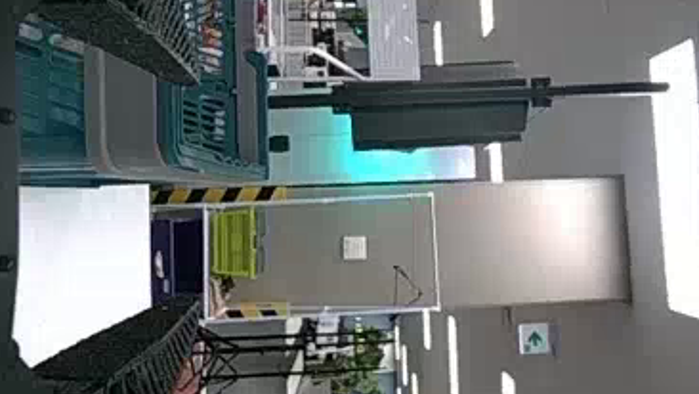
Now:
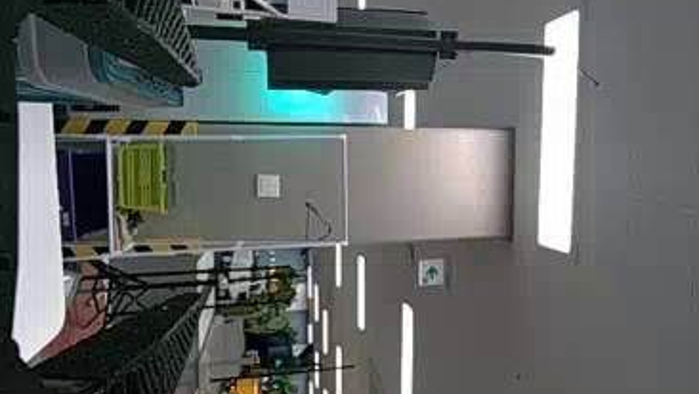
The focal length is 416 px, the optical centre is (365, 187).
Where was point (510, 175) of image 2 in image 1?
[623, 228]
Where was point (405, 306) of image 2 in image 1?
[505, 376]
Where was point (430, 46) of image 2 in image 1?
[521, 95]
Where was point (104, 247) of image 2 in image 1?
[199, 312]
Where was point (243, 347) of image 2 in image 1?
out of view
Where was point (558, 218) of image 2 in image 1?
[692, 279]
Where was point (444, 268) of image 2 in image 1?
[548, 335]
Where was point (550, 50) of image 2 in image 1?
[663, 87]
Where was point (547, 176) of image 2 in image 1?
[672, 230]
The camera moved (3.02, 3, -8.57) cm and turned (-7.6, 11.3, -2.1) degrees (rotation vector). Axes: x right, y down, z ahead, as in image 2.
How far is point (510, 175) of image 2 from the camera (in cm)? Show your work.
Match in image 1: (623, 228)
Lens distortion: small
Corrected for the turn = (623, 228) rotated by (7.6, -11.3, 2.1) degrees = (519, 178)
Disparity in x = 519 − 510 = 9 px, too small to triangulate
Depth ≈ 268.4 cm
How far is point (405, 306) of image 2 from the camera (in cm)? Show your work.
Match in image 1: (505, 376)
Lens distortion: small
Corrected for the turn = (505, 376) rotated by (7.6, -11.3, 2.1) degrees = (408, 310)
Disparity in y = 310 − 306 = 4 px, too small to triangulate
Depth ≈ 470.4 cm
